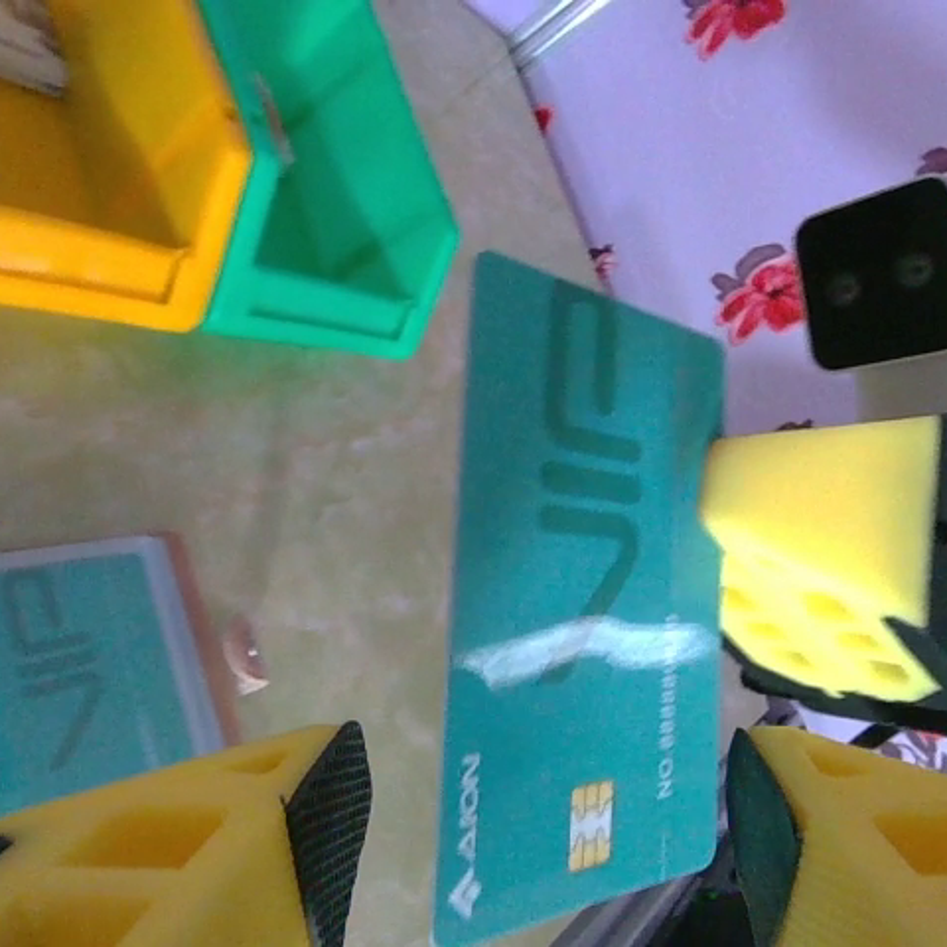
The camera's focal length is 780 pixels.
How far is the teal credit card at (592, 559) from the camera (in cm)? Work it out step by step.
Actual span ≈ 8.3 cm
Opposite edges: (572, 910), (608, 299)
Span in pixels = √((608 − 572)² + (910 − 299)²) = 612 px
Distance from the camera = focal length × actual span / span in pixels = 780 × 8.3 / 612 = 10.6 cm
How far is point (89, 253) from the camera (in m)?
0.24
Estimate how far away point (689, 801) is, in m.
0.12
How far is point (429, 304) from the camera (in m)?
0.38
